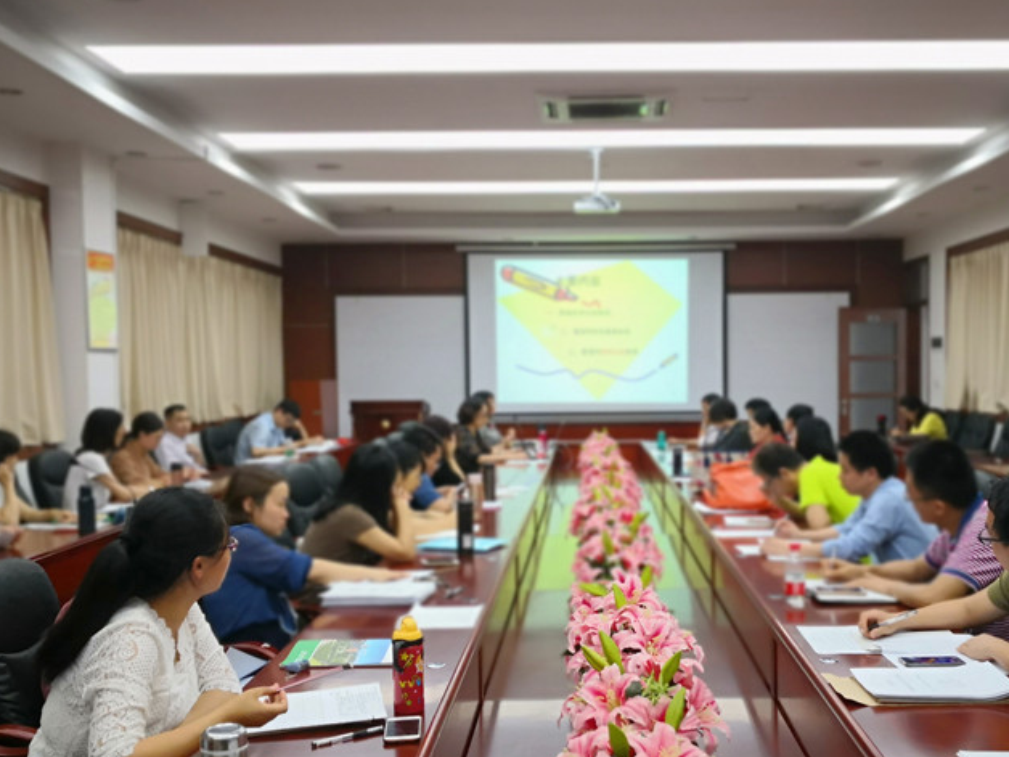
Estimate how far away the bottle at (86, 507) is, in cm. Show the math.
Opposite edges: (85, 484), (88, 535)
Actual size ≈ 23.1 cm
Size in the image = √((88 − 85)² + (535 − 484)²) = 51 px
Focal length ≈ 1130 px
Depth = focal length × actual size ÷ size in the image = 1130 × 23.1 ÷ 51 = 511.8 cm
